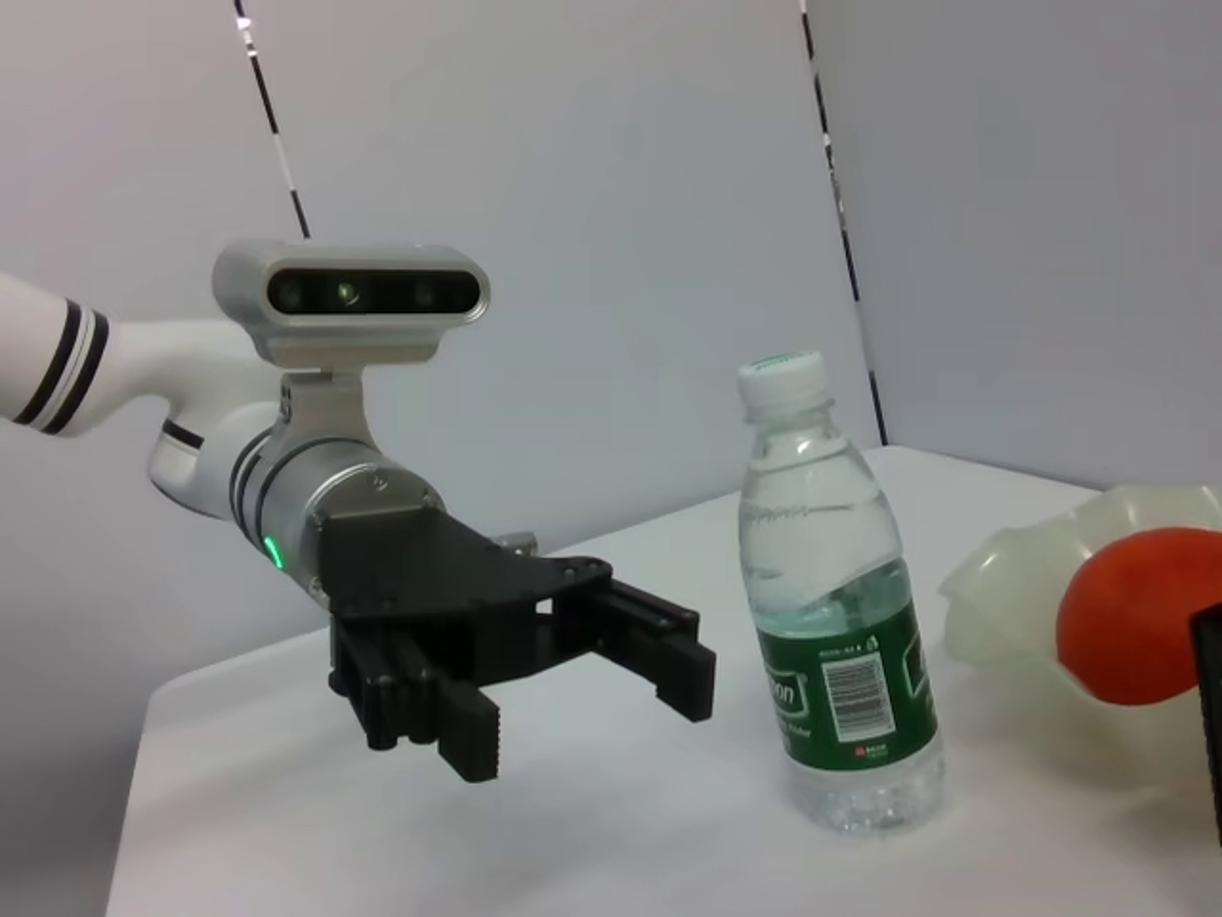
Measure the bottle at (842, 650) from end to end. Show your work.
Physical size ≈ 17.8 cm
Endpoints: (777, 358), (882, 830)
Size in pixels = √((882 - 777)² + (830 - 358)²) = 484 px
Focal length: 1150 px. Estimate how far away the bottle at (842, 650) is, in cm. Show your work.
Depth = focal length × physical size / size in pixels = 1150 × 17.8 / 484 = 42.3 cm
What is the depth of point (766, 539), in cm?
41.2
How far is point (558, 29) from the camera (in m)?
0.846
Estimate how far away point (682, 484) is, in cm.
93.4
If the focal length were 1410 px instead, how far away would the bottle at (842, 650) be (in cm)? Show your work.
Depth = focal length × physical size / size in pixels = 1410 × 17.8 / 484 = 51.9 cm
